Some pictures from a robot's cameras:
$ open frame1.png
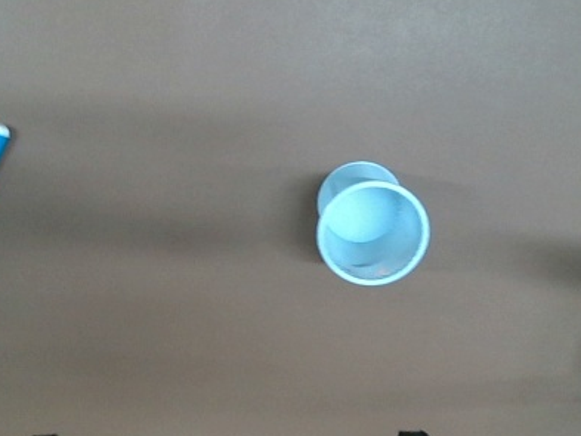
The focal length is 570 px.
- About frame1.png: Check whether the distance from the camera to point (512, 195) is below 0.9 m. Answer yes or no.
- Yes.
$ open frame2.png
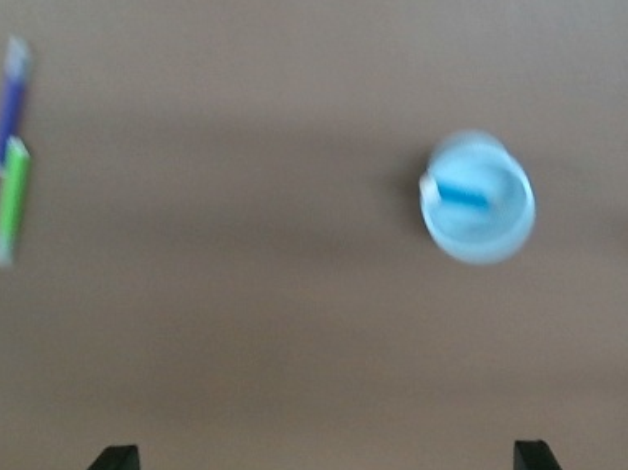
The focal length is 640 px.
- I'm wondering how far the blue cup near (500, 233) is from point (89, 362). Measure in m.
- 0.477 m
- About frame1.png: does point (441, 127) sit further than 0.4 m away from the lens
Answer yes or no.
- Yes.
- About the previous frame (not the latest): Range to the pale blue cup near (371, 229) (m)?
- Roughly 0.559 m from the viewpoint.
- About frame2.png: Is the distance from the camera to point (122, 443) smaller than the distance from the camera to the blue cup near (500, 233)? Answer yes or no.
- No.
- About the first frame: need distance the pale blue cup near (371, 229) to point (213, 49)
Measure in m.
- approx 0.225 m
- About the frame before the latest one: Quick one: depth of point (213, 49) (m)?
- Looks like 0.525 m.
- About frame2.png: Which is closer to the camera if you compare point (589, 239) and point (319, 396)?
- Should be point (589, 239).
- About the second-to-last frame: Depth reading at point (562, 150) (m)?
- It's roughly 0.549 m from the lens.
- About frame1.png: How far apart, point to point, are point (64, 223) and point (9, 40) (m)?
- ~0.179 m
